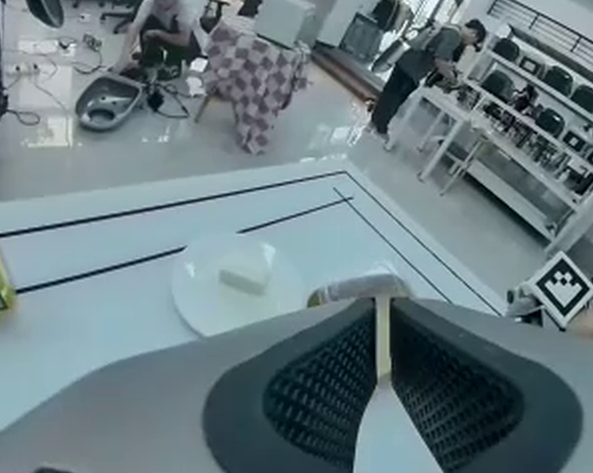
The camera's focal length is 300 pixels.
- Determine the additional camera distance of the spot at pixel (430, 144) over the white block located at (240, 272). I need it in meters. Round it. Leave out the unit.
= 3.0
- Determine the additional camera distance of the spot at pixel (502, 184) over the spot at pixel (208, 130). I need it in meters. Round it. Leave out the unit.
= 1.1
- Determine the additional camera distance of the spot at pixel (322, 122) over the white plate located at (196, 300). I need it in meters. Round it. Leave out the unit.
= 2.6
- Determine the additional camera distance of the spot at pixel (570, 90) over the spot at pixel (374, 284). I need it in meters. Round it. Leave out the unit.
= 1.6
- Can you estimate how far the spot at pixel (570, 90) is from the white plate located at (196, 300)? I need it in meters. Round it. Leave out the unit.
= 3.7
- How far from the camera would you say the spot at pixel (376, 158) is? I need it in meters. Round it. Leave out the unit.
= 2.8
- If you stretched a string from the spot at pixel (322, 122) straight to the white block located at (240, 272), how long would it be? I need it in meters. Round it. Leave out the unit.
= 2.8
